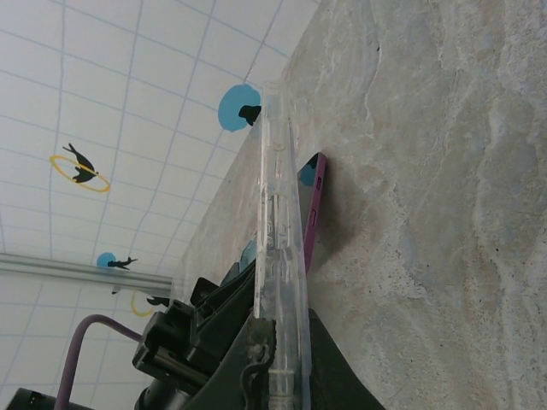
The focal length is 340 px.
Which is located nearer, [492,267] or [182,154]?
[492,267]

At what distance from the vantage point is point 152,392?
21.7 centimetres

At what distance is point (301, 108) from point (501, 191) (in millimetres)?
261

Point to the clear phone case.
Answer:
(279, 248)

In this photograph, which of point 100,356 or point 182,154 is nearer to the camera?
point 182,154

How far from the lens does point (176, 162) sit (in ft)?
1.977

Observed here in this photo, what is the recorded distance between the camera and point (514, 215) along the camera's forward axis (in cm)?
14.6

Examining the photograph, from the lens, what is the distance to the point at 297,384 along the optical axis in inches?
2.65

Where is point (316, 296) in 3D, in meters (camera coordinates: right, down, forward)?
(0.032, 0.073, 0.267)

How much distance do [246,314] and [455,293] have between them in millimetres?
123

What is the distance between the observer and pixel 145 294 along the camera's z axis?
0.875 metres

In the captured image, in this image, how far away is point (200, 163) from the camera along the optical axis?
23.98 inches

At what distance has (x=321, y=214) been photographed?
0.946ft

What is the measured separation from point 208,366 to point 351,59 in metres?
0.275

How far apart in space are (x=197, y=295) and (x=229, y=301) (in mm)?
110

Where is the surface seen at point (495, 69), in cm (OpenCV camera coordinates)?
(11.3, -7.0, 17.0)

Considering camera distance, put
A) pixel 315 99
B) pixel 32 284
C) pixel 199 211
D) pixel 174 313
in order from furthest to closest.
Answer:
pixel 32 284 → pixel 199 211 → pixel 315 99 → pixel 174 313

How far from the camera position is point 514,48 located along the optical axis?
0.164 meters
